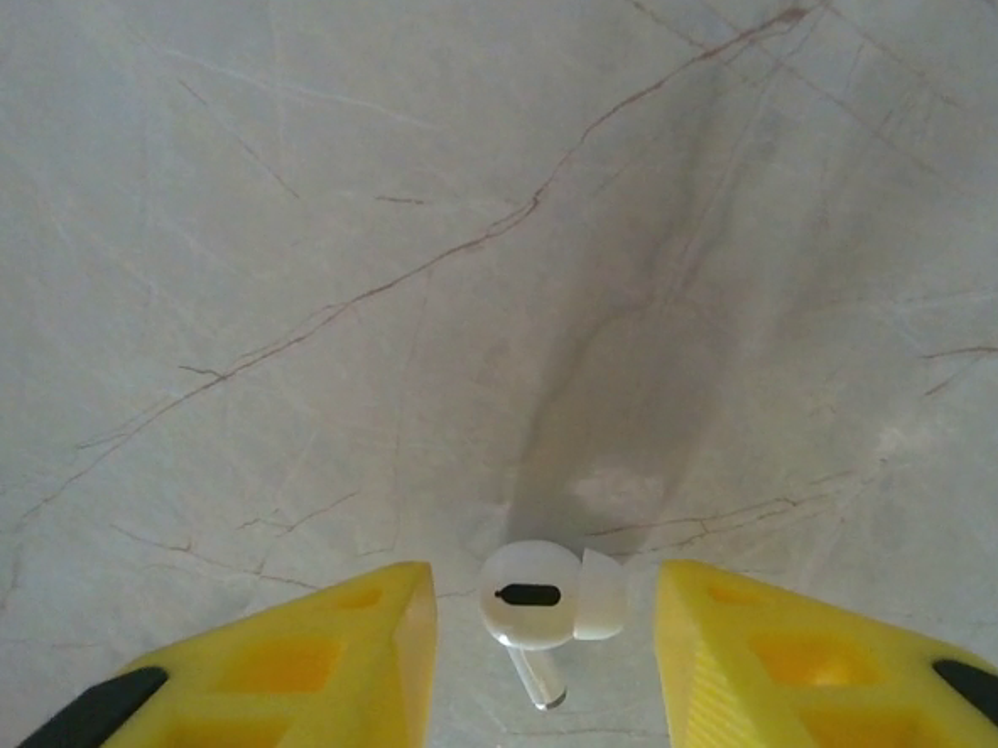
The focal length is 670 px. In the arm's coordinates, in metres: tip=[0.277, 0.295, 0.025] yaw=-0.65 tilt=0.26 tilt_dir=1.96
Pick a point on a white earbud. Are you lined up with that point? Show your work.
White earbud: at (546, 600)
Going straight down, the gripper lands at: (545, 587)
Offset right in the image ≈ 0.001 m
Offset up in the image ≈ -0.002 m
Image right, in the arm's axes = (cos(yaw), sin(yaw)) = (cos(-0.65), sin(-0.65)) = (0.796, -0.605)
Image up, in the arm's axes = (-sin(yaw), cos(yaw)) = (0.605, 0.796)
Move = offset right × image right + offset up × image up = 0.001 × (0.796, -0.605) + (-0.002) × (0.605, 0.796) = (0.000, -0.002) m
Goal = tip + move = (0.277, 0.295) + (0.000, -0.002) = (0.277, 0.293) m
Length of the move = √(0.000² + (-0.002)²) = 0.002 m
Lined up (within 0.02 m)? 0.002 < 0.02, so yes
